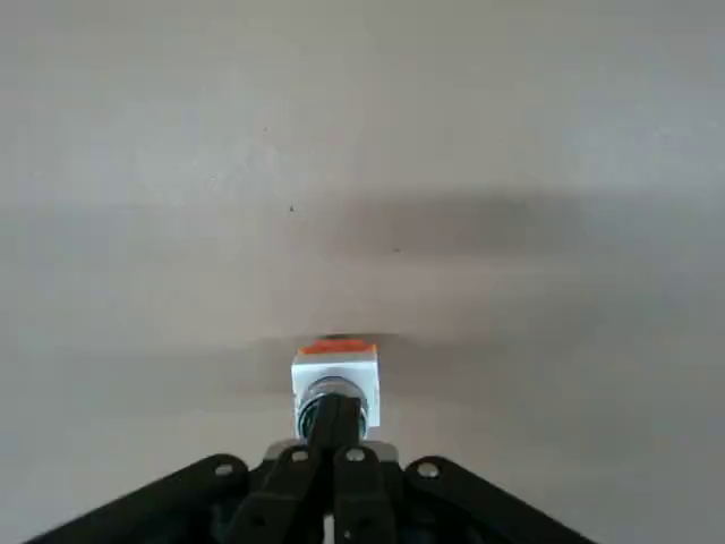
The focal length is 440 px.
**how far is it the green switch at (x=364, y=373) to the point at (x=231, y=52)
a. 15.8 centimeters
b. 30.0 centimeters**
a. 15.8 centimeters

**What's the camera depth reading for the green switch at (x=364, y=373)?
a. 18.1 centimeters
b. 6.8 centimeters
c. 11.1 centimeters**
a. 18.1 centimeters

**Is the point at (x=245, y=326) further away from the camera than the point at (x=370, y=379)?
a. No
b. Yes**
b. Yes

**From the camera, how far is the point at (x=352, y=142)?
a. 10.3 centimeters
b. 14.7 centimeters
c. 21.0 centimeters
d. 29.9 centimeters**
c. 21.0 centimeters

